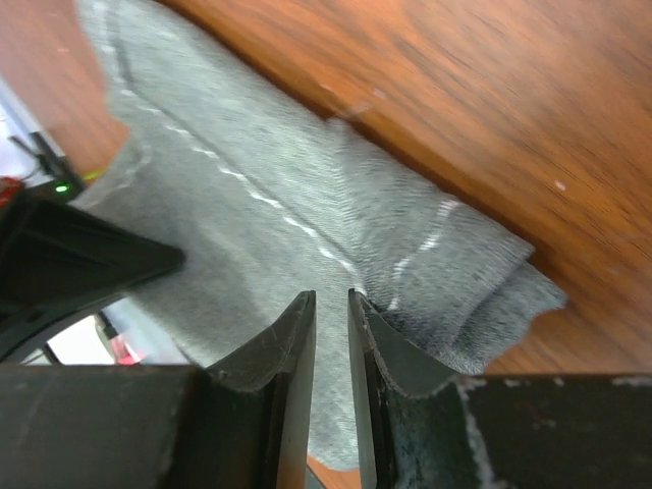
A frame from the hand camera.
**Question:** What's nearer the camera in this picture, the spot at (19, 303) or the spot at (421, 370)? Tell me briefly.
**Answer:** The spot at (421, 370) is closest.

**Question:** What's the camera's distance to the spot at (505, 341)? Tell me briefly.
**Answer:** 12.0cm from the camera.

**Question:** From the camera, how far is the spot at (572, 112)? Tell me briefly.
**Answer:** Close to 9.7cm.

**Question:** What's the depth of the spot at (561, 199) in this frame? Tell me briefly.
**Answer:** 10.8cm, roughly.

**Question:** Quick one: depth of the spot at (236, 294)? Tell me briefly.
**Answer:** I'd say 23.3cm.

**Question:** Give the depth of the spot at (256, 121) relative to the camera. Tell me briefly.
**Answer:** It's about 16.3cm away.

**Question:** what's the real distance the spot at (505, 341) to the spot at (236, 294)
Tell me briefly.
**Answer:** Looks like 15.6cm.

